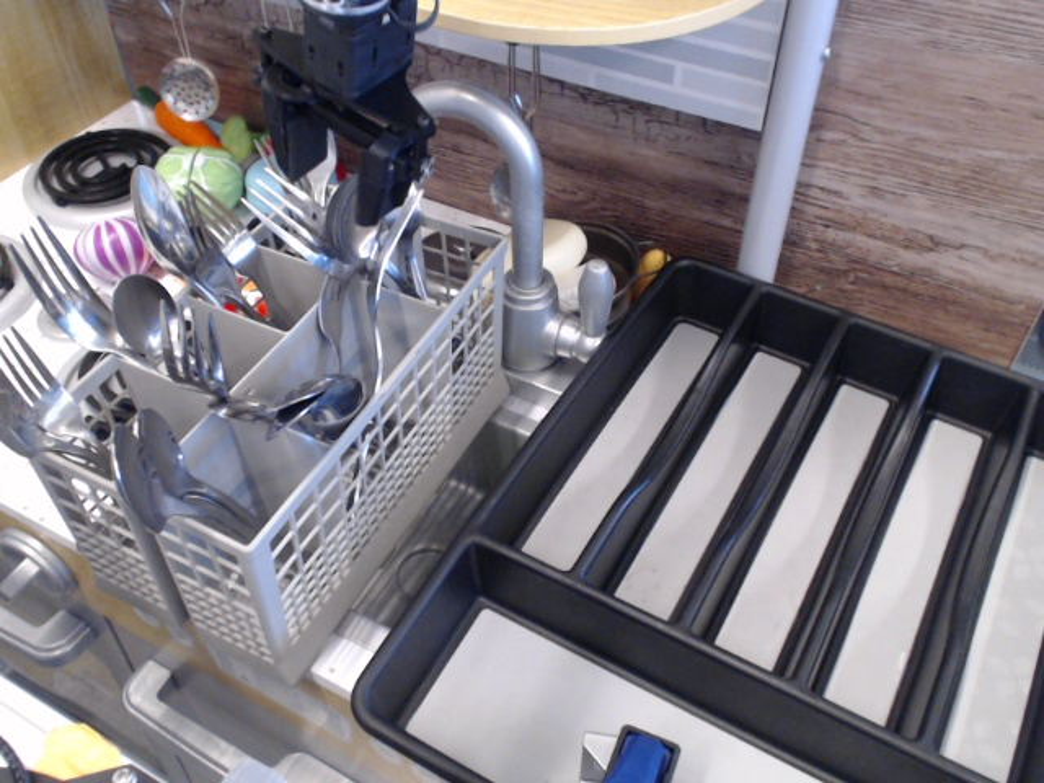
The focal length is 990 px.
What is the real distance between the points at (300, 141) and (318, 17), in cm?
9.6
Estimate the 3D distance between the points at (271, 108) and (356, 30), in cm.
7.8
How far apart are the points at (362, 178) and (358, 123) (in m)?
0.026
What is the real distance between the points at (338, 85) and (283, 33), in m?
0.052
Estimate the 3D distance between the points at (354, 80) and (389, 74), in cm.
2.6
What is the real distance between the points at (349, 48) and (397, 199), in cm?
9.2
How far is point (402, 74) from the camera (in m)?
0.460
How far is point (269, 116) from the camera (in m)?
0.476
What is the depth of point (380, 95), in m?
0.449
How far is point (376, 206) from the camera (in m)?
0.473
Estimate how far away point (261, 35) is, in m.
0.461
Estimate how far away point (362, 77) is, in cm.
43.8
